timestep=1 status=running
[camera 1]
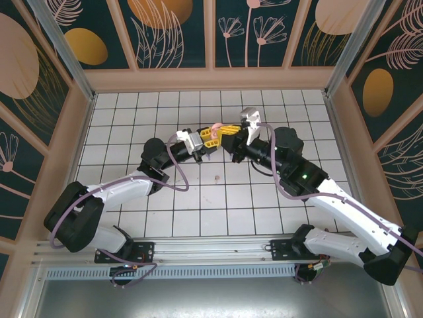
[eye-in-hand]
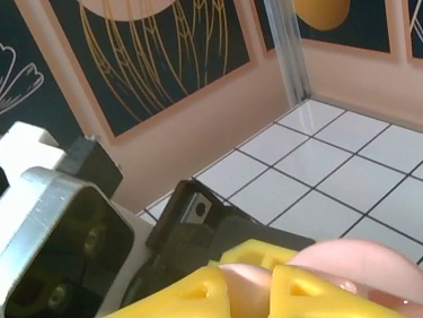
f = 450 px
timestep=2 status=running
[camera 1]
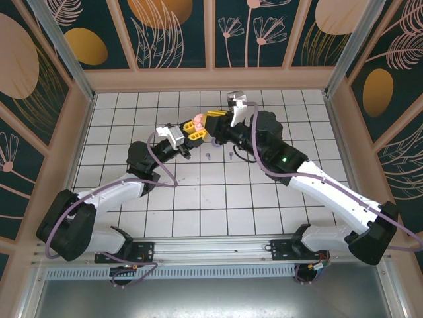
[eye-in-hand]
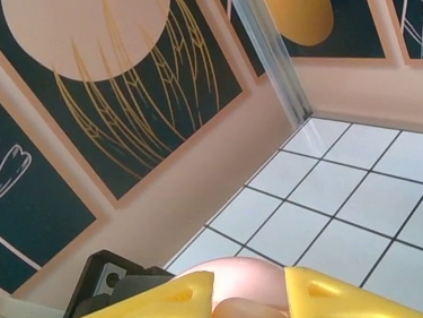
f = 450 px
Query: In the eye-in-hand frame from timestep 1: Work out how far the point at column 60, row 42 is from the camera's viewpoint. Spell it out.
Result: sixty-eight centimetres
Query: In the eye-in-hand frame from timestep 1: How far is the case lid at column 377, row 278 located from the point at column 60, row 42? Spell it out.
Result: sixty-six centimetres
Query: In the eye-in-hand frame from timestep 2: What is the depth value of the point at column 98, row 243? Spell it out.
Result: seventy-four centimetres
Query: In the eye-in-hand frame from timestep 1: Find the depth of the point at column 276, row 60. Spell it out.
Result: ninety-one centimetres
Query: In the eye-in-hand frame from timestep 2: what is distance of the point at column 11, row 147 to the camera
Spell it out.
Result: sixty-four centimetres
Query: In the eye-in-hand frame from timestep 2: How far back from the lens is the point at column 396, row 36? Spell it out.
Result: sixty-four centimetres
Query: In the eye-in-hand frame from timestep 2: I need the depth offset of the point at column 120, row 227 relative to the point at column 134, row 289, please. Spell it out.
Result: sixty centimetres
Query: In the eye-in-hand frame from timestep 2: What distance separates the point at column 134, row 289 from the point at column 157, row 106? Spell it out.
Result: sixty-two centimetres
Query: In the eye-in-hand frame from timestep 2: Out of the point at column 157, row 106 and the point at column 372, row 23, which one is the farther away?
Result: the point at column 157, row 106
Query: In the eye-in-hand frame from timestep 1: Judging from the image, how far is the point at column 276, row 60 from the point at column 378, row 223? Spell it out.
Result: forty-five centimetres
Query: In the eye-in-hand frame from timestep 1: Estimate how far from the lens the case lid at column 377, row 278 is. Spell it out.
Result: twelve centimetres
